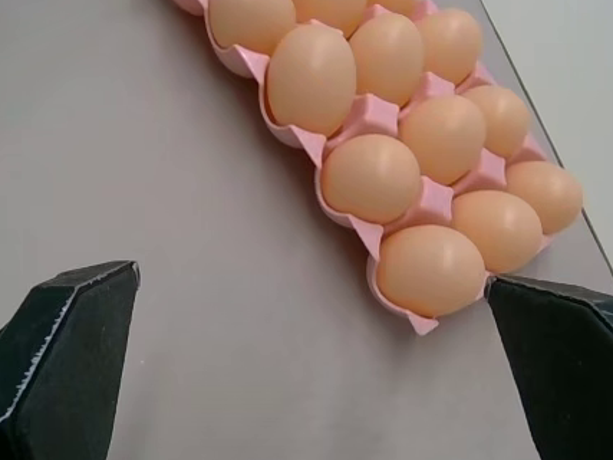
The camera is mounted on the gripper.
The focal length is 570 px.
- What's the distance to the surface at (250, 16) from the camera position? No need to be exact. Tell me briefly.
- Roughly 25 centimetres.
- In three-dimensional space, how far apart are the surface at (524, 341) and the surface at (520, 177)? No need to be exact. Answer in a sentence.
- It's about 21 centimetres.
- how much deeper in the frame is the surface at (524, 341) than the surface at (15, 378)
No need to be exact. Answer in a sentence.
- The surface at (524, 341) sits 3 centimetres further back.
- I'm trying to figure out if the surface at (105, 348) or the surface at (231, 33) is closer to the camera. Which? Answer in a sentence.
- The surface at (105, 348) is nearer.
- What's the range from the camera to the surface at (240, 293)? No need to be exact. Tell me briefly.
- Around 23 centimetres.
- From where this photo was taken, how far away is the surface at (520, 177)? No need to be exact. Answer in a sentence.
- The surface at (520, 177) sits about 28 centimetres away.
